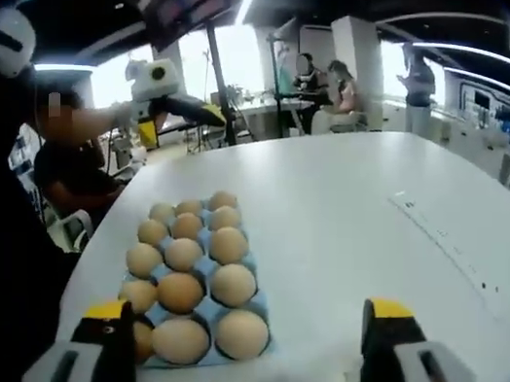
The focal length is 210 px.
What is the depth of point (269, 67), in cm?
301.5
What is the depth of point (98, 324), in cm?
6.6
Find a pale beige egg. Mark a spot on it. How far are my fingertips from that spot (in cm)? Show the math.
Where the fingertips would meet: pixel (264, 291), depth ≈ 12.8 cm
Pale beige egg: pixel (229, 244), depth ≈ 19.3 cm
Forward = object depth - fingertip depth = 19.3 - 12.8 = 6.5 cm
Right of the fingertips ≈ -2.9 cm
Down from the fingertips ≈ -2.0 cm
Total distance = √(forward² + right² + down²) = √(6.5² + (-2.9)² + (-2.0)²) = 7.4 cm
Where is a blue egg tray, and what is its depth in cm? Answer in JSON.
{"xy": [209, 310], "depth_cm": 14.9}
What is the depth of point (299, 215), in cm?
29.3
